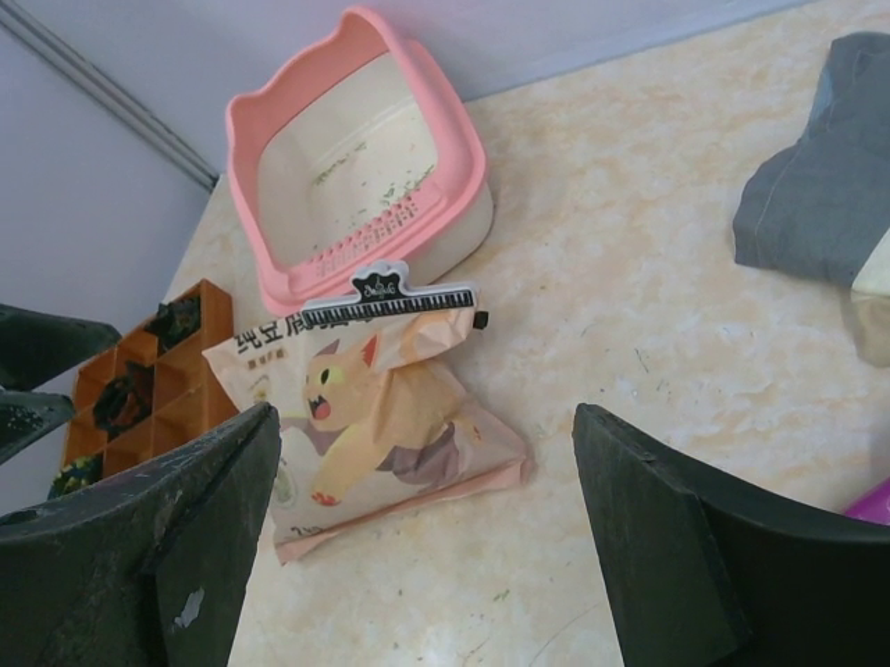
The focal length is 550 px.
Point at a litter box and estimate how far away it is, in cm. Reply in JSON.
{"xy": [359, 166], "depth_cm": 74.7}
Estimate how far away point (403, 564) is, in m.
0.455
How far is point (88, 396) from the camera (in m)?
0.765
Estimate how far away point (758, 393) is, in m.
0.382
